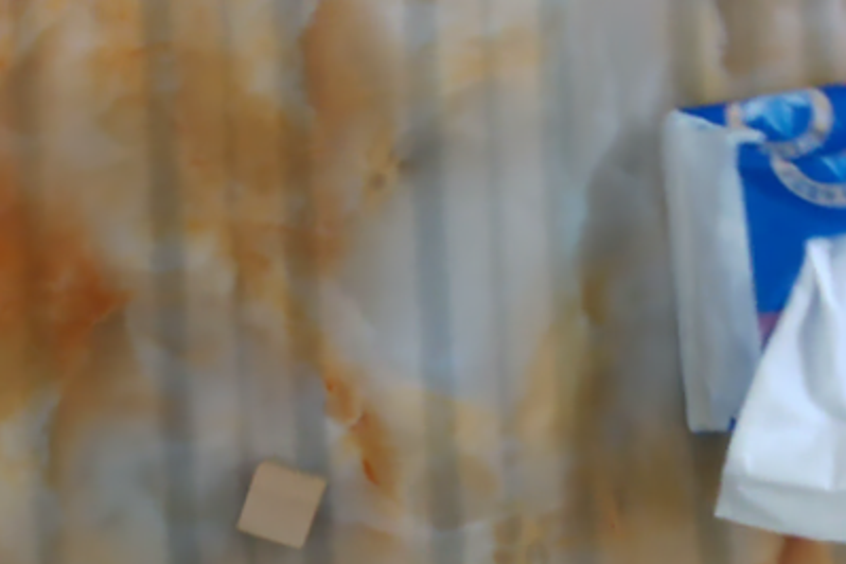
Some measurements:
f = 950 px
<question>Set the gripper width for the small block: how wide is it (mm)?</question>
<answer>19</answer>
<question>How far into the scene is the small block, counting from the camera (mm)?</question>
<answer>271</answer>
